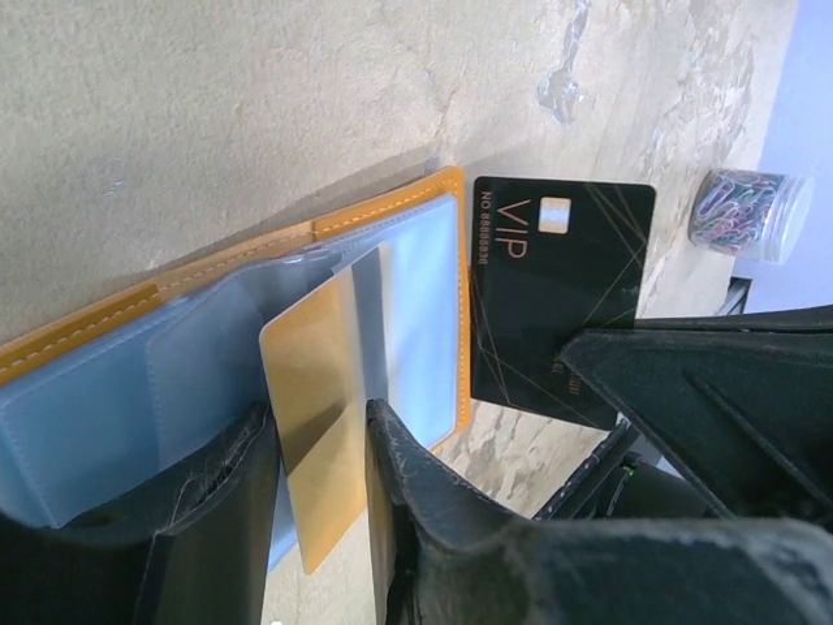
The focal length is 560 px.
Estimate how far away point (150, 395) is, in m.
0.128
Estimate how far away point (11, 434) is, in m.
0.108
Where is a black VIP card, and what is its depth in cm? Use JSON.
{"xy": [559, 231], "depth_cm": 17.4}
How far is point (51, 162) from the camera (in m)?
0.105
